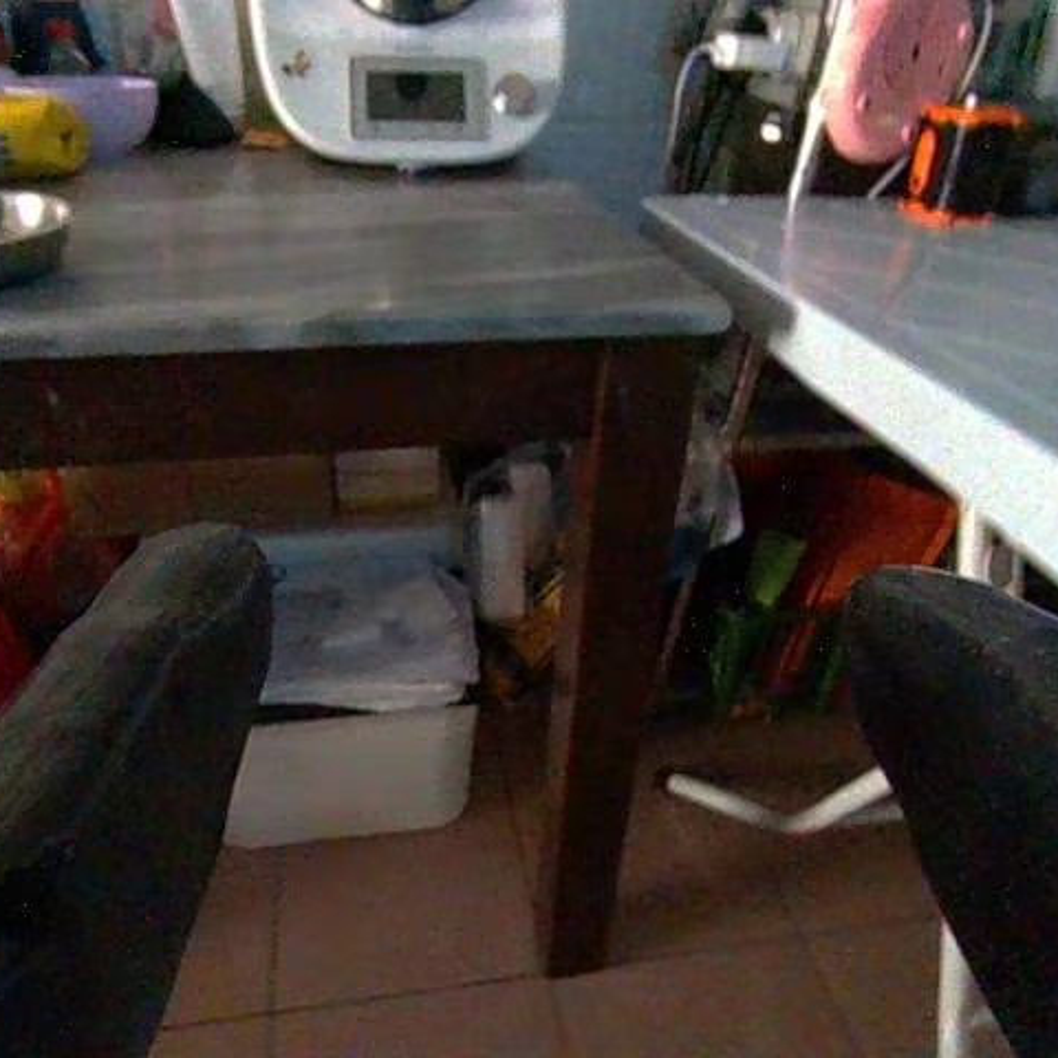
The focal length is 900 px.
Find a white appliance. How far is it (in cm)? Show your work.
Location: (378, 82)
Endpoints: (265, 84), (560, 84)
Size in the image = 560 - 265 = 295 px
Real size ~ 26.4 cm
Depth = focal length * real size / size in the image = 900 * 26.4 / 295 = 80.5 cm
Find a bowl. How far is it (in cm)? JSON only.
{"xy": [117, 104], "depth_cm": 83.2}
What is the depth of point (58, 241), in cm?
52.0
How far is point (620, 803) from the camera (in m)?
0.769
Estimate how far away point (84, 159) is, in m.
0.771
